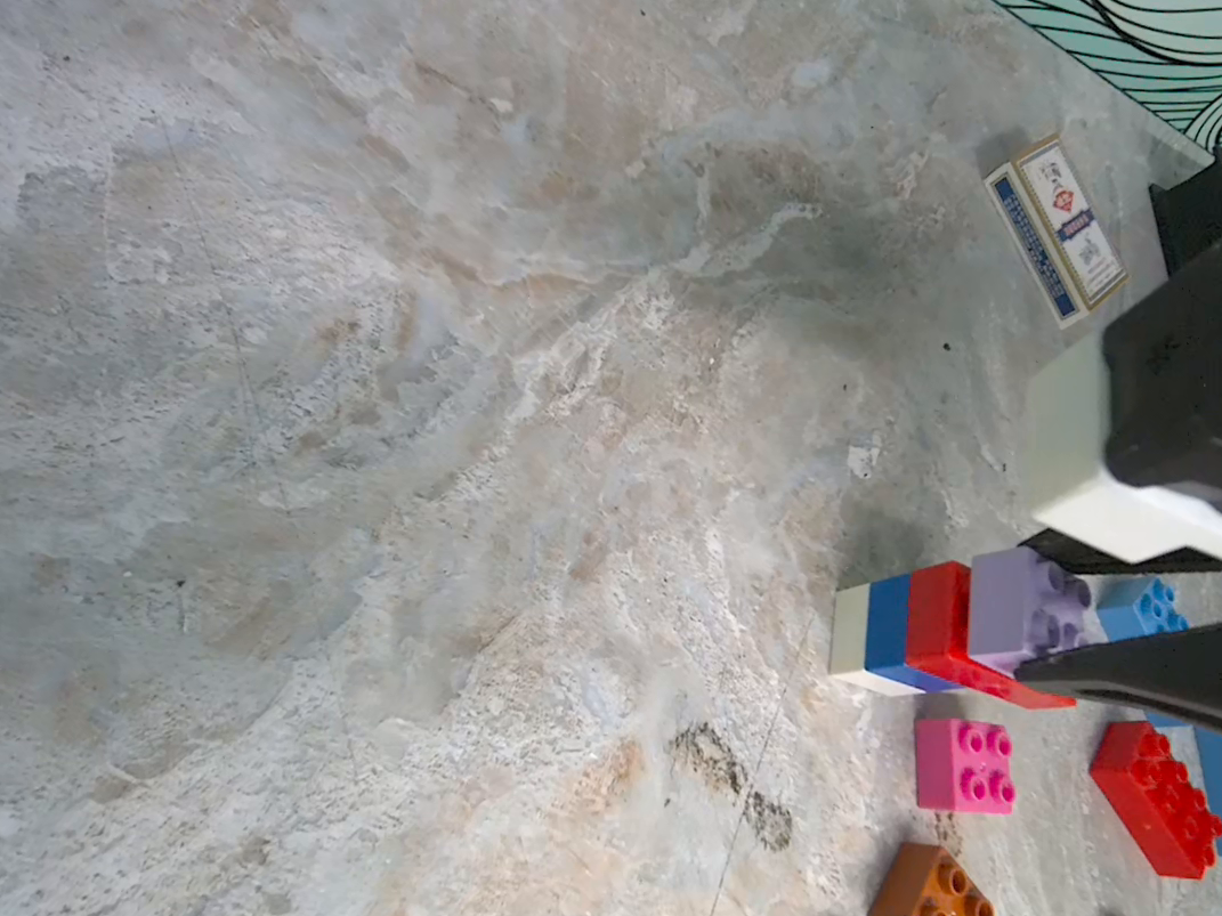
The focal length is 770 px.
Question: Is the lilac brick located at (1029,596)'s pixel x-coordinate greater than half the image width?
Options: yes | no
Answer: yes

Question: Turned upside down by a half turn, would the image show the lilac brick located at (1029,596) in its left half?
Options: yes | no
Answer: yes

